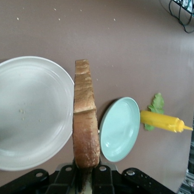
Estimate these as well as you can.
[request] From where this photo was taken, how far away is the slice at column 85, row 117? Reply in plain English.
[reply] In this image, the depth of the slice at column 85, row 117 is roughly 122 millimeters.
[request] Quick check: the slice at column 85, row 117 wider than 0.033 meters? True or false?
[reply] false
